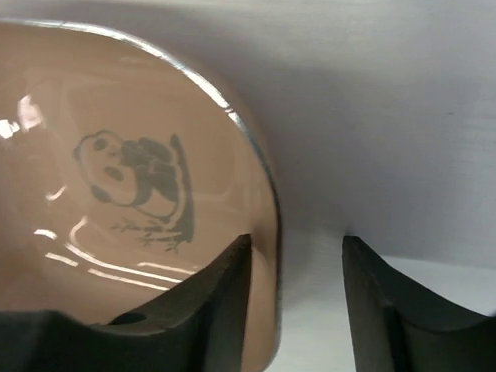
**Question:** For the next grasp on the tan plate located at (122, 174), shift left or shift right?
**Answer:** left

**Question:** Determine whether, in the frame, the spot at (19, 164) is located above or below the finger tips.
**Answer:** above

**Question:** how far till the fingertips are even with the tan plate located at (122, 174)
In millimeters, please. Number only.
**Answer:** 23

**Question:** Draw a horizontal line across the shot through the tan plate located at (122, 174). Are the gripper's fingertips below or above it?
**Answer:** below

